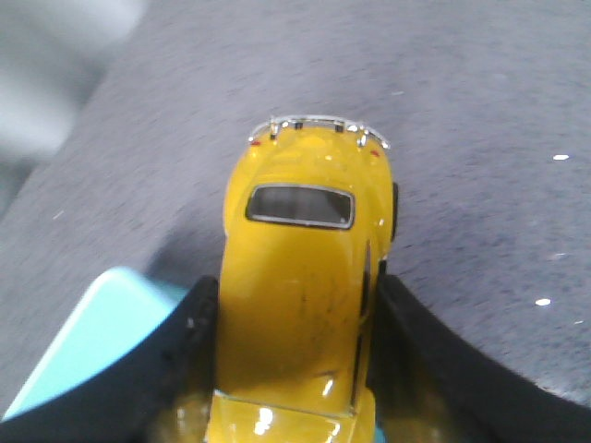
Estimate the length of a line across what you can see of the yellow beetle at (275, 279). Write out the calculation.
Actual size ≈ 3.5 cm
Opposite edges: (220, 275), (374, 287)
Size in the image = √((374 − 220)² + (287 − 275)²) = 154 px
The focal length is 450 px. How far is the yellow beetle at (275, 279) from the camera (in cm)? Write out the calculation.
Distance from the camera = focal length × actual size / size in the image = 450 × 3.5 / 154 = 10.2 cm
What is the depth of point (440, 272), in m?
0.273
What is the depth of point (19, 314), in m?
0.333
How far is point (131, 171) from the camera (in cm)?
34.3
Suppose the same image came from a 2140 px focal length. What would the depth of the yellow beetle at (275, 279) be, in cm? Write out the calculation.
Distance from the camera = focal length × actual size / size in the image = 2140 × 3.5 / 154 = 48.6 cm
